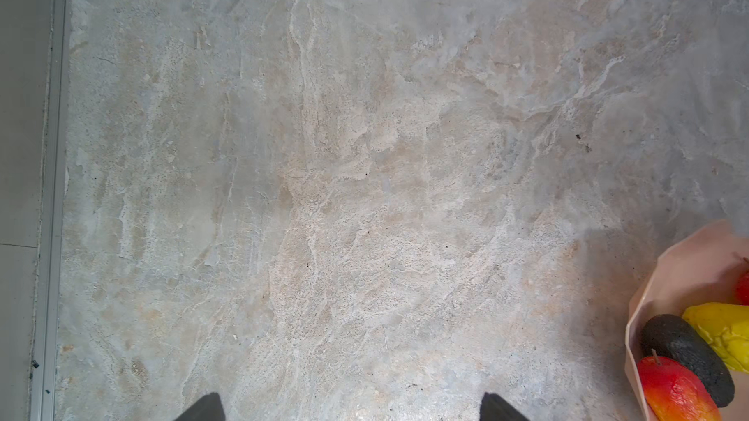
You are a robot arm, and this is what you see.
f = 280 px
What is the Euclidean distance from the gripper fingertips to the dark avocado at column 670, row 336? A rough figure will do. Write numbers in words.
thirty-nine centimetres
